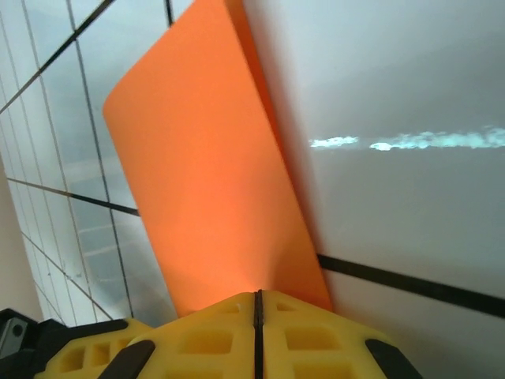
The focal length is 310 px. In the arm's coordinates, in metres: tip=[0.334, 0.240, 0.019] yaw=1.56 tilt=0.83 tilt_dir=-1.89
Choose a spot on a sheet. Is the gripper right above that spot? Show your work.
Sheet: pixel (205, 181)
Where the gripper would land: (279, 295)
Error right in the image ≈ -0.034 m
Error up in the image ≈ 0.033 m
Image right, in the arm's axes = (cos(yaw), sin(yaw)) = (cos(1.56), sin(1.56)) = (0.011, 1.000)
Image up, in the arm's axes = (-sin(yaw), cos(yaw)) = (-1.000, 0.011)
Move = error right · image right + error up · image up = -0.034 · (0.011, 1.000) + 0.033 · (-1.000, 0.011) = (-0.033, -0.034) m
New position = tip + move = (0.334, 0.240) + (-0.033, -0.034) = (0.301, 0.206) m
Length of the move = √((-0.033)² + (-0.034)²) = 0.047 m
Lined up (within 0.02 m)? 0.047 ≥ 0.02, so no
